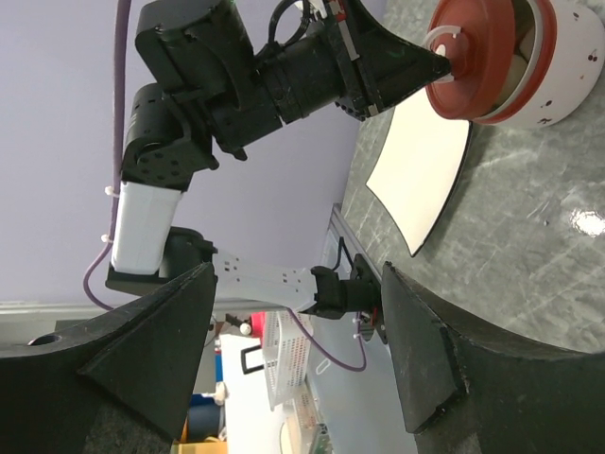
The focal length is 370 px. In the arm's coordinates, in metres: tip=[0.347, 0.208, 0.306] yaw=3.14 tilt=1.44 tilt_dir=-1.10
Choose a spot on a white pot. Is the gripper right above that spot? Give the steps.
White pot: pixel (562, 66)
Where the gripper would land: right of the picture
Error right in the picture ≈ -0.056 m
Error up in the picture ≈ 0.176 m
Picture right, in the arm's axes = (cos(yaw), sin(yaw)) = (cos(3.14), sin(3.14)) = (-1.000, 0.002)
Picture up, in the arm's axes = (-sin(yaw), cos(yaw)) = (-0.002, -1.000)
Move = error right × picture right + error up × picture up = -0.056 × (-1.000, 0.002) + 0.176 × (-0.002, -1.000) = (0.056, -0.176) m
Target = tip + move = (0.347, 0.208) + (0.056, -0.176) = (0.403, 0.032) m
Distance to move = √(0.056² + (-0.176)²) = 0.185 m
Lined up (within 0.02 m)? 0.185 ≥ 0.02, so no
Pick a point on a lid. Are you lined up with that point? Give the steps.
Lid: pixel (477, 57)
Where the gripper would land: right of the picture
Error right in the picture ≈ -0.077 m
Error up in the picture ≈ 0.186 m
Picture right, in the arm's axes = (cos(yaw), sin(yaw)) = (cos(3.14), sin(3.14)) = (-1.000, 0.002)
Picture up, in the arm's axes = (-sin(yaw), cos(yaw)) = (-0.002, -1.000)
Move = error right × picture right + error up × picture up = -0.077 × (-1.000, 0.002) + 0.186 × (-0.002, -1.000) = (0.077, -0.186) m
Target = tip + move = (0.347, 0.208) + (0.077, -0.186) = (0.424, 0.022) m
Distance to move = √(0.077² + (-0.186)²) = 0.201 m
Lined up (within 0.02 m)? 0.201 ≥ 0.02, so no
